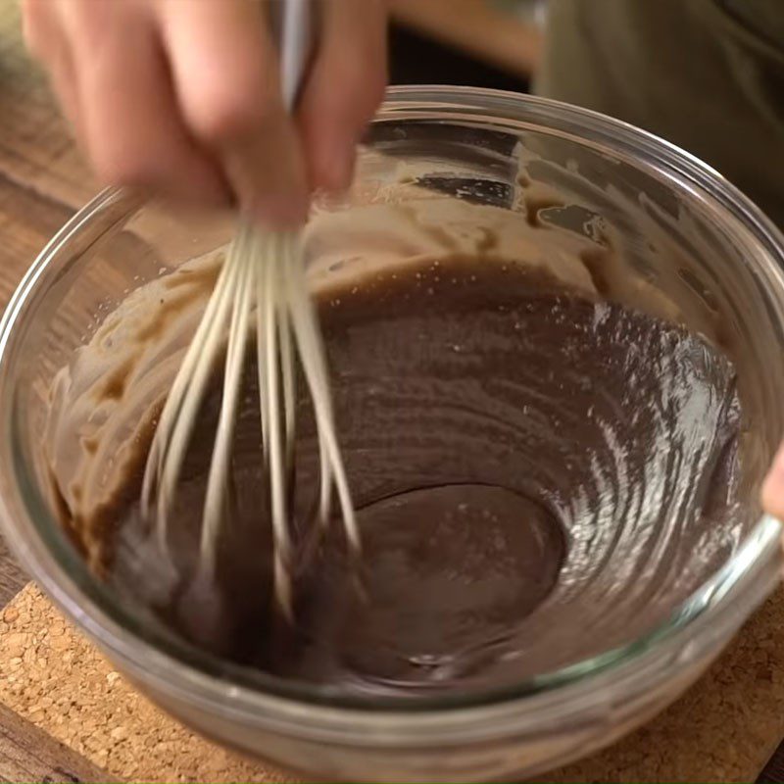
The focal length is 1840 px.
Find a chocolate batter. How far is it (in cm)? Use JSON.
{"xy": [456, 490], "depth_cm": 54.5}
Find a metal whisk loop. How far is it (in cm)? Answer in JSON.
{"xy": [277, 397], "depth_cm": 53.0}
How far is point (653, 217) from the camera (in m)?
0.576
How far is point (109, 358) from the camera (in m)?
0.567
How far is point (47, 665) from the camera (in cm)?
52.5
